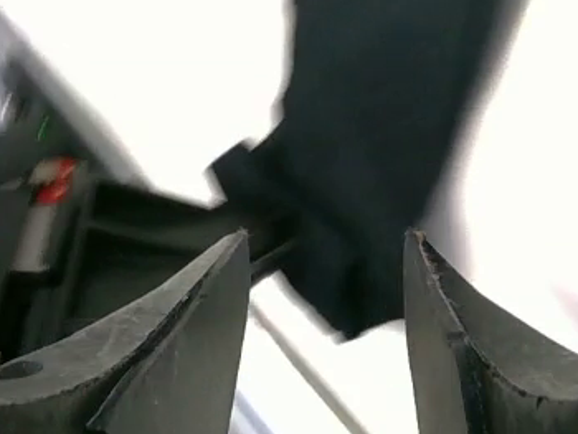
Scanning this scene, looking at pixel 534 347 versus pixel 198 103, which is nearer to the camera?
pixel 534 347

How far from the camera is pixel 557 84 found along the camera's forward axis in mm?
168

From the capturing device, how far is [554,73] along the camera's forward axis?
0.168m

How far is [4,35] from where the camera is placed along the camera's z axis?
55.0cm

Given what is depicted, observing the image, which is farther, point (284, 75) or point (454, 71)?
point (284, 75)

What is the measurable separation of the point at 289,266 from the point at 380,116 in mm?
81

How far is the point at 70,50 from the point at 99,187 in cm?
23.9

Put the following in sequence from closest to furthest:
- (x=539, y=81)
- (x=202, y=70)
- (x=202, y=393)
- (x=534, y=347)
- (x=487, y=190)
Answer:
(x=534, y=347) → (x=202, y=393) → (x=539, y=81) → (x=487, y=190) → (x=202, y=70)

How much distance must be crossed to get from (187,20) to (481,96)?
0.172 meters

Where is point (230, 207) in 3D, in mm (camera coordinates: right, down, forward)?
(-23, -4, 267)

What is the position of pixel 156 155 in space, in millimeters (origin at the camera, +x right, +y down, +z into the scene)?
(-78, -36, 389)

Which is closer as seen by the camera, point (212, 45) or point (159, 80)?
point (212, 45)

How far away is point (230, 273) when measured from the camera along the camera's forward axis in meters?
0.131

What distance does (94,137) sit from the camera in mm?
454

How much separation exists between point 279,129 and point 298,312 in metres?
0.097

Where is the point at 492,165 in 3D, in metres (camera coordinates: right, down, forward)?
(0.063, -0.016, 0.194)

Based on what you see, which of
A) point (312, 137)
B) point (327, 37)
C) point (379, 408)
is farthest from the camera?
point (379, 408)

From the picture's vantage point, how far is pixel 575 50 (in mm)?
160

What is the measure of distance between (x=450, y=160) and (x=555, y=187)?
3.8cm

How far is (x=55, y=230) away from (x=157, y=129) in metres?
0.168

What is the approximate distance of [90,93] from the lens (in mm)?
441

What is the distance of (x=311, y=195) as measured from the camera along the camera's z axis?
260 millimetres

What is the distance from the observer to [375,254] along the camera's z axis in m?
0.244
